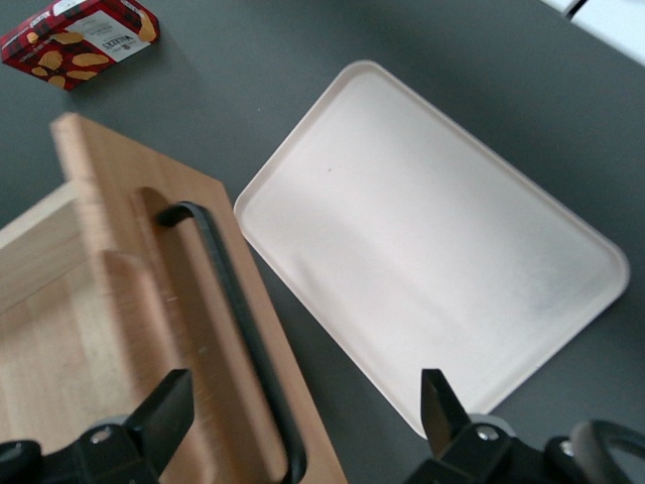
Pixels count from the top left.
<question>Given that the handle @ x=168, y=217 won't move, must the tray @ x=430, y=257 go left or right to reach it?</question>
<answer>Left</answer>
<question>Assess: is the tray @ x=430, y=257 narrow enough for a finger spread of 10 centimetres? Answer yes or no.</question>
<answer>No</answer>
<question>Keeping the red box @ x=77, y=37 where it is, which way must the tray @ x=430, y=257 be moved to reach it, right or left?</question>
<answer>Left</answer>
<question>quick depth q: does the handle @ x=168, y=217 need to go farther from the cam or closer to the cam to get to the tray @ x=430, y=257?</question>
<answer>Farther</answer>
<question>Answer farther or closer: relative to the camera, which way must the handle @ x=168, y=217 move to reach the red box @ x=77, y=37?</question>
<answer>Farther</answer>
